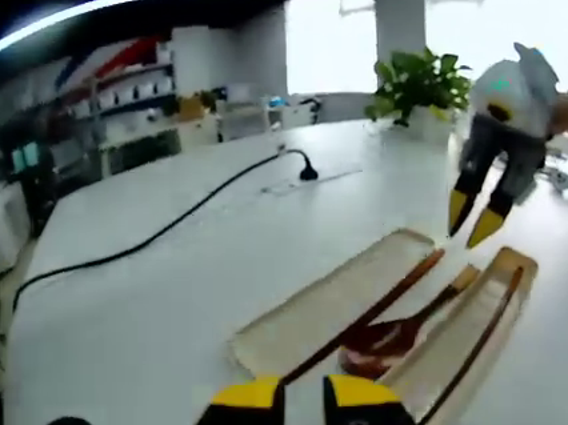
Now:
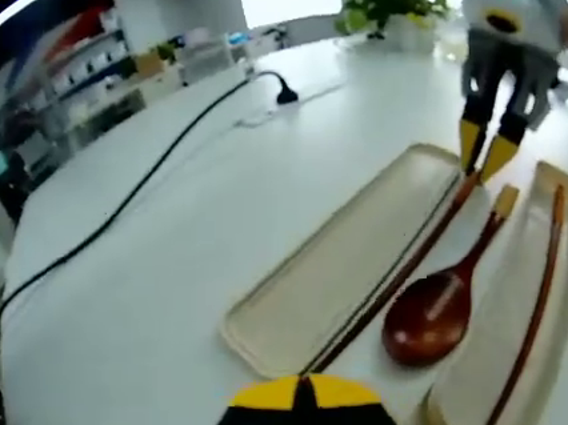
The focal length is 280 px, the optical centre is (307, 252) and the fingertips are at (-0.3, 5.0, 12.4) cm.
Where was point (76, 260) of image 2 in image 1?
[97, 270]
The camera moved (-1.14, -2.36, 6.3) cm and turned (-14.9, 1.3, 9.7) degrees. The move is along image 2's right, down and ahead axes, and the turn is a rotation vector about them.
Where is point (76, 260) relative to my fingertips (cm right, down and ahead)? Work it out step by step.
Match in image 1: (97, 270)
Lens distortion: too large to triangulate
Depth: about 22.6 cm
Right of the camera: about -24.9 cm
Down from the camera: about 0.8 cm
Offset = (right, down, depth) - fingertips = (-24.9, 0.8, 22.6) - (-0.3, 5.0, 12.4) = (-24.6, -4.2, 10.2) cm
Between the fingers? no
